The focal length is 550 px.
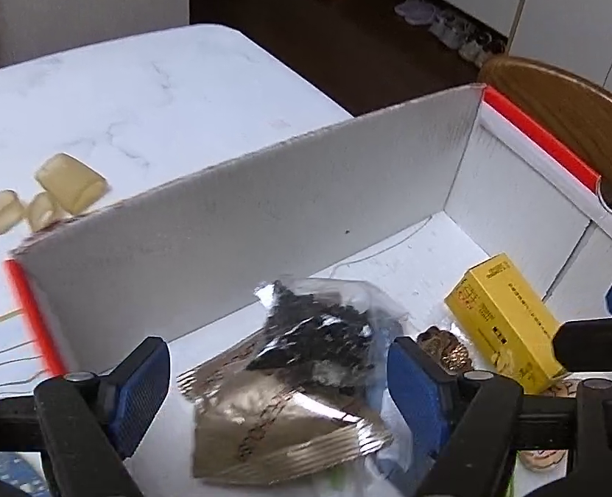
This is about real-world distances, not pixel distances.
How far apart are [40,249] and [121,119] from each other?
25.8 cm

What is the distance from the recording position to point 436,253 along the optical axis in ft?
1.209

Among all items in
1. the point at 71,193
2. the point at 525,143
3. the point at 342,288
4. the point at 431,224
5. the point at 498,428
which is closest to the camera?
the point at 498,428

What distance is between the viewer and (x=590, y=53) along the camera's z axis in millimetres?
1634

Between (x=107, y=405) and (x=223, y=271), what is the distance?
195 millimetres

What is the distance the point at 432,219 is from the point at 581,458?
32.5cm

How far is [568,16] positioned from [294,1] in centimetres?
125.2

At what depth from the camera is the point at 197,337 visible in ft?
1.004

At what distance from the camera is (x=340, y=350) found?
9.00 inches

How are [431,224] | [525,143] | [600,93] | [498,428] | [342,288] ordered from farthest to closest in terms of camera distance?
[600,93], [431,224], [525,143], [342,288], [498,428]

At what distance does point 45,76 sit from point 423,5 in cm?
216.4

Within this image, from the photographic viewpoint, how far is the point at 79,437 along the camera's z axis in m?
0.076

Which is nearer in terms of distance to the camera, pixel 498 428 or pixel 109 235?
pixel 498 428

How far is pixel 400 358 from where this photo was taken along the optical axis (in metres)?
0.130

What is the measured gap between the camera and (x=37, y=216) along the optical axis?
34.1 cm

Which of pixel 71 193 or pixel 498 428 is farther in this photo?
pixel 71 193

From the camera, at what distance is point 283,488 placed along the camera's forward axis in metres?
0.251

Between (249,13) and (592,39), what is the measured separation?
1.402 meters

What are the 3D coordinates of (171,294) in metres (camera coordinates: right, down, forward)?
(-0.068, 0.024, 0.274)

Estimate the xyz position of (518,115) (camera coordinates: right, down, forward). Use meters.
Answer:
(0.126, -0.077, 0.303)

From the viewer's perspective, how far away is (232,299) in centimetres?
31.0

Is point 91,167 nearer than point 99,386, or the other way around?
point 99,386

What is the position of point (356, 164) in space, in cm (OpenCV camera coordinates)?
(2.8, -4.5, 29.7)
